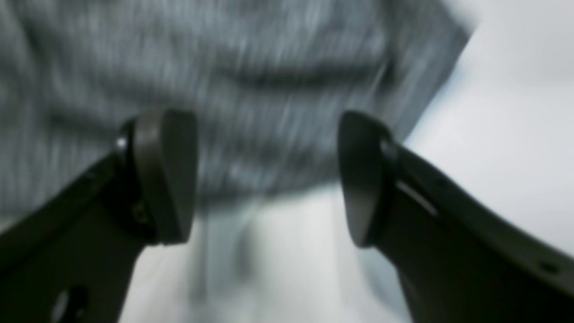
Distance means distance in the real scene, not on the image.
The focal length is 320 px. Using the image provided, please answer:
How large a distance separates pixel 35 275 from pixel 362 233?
0.077m

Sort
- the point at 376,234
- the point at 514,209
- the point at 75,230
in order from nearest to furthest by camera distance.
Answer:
the point at 75,230
the point at 376,234
the point at 514,209

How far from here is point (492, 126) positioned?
168 millimetres

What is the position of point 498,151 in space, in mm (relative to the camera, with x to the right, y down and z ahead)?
(104, -5, 164)

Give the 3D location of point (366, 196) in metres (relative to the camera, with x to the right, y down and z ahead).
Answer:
(0.022, 0.010, 0.090)

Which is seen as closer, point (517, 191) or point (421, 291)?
point (421, 291)

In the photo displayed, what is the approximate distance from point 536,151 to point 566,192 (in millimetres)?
23

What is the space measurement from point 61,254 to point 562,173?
0.677 feet

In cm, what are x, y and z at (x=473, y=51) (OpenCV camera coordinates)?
(10.2, -6.1, 18.2)

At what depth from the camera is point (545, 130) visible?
17.0 centimetres

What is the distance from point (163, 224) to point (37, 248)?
0.033 meters

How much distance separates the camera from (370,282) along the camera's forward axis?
0.144 metres

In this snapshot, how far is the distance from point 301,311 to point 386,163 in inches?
3.50

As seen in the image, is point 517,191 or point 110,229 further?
point 517,191

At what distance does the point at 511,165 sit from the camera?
162 millimetres

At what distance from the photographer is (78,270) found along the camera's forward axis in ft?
0.208

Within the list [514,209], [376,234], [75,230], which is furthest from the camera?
[514,209]

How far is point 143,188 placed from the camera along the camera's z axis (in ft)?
0.257

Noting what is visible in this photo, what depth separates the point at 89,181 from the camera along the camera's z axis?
7.3 cm

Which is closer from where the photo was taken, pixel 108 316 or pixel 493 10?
pixel 108 316

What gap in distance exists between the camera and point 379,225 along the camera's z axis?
8.8 cm

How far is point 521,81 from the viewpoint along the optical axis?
0.584 ft

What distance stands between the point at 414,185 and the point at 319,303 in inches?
3.43
